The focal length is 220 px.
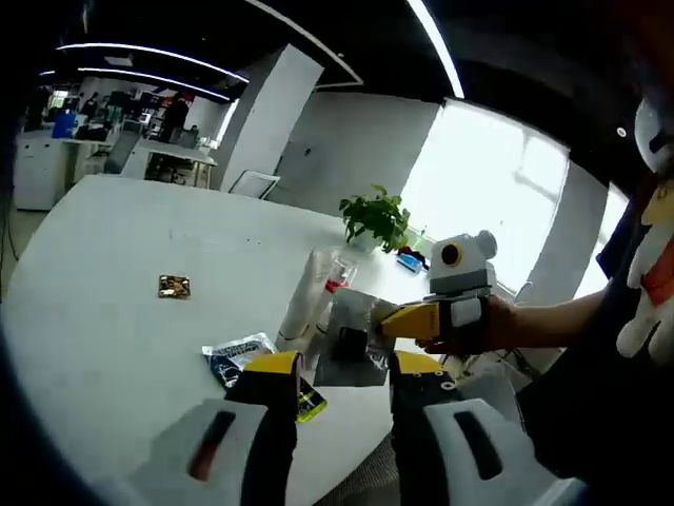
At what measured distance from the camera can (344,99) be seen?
9.758ft

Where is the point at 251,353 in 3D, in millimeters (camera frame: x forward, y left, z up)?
(287, 134, -151)

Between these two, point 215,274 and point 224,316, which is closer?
point 224,316

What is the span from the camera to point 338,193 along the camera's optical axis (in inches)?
117.63

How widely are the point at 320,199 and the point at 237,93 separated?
4274 millimetres

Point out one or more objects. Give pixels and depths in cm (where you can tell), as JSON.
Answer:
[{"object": "grey sachet", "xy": [348, 344], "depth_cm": 12.5}, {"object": "table", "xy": [95, 274]}]

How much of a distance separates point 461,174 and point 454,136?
1.671 ft

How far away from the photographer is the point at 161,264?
346mm

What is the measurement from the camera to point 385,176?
8.682 ft

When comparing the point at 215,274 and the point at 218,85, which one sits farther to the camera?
the point at 218,85

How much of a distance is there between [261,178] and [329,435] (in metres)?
1.344

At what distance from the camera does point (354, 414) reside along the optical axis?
0.861ft

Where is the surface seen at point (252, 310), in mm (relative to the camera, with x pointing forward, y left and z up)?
(383, 167, -109)

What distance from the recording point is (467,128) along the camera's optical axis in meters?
2.056

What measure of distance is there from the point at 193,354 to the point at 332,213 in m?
2.889

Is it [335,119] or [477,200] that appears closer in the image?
[477,200]

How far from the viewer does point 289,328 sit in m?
0.311

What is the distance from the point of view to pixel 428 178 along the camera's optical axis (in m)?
2.396
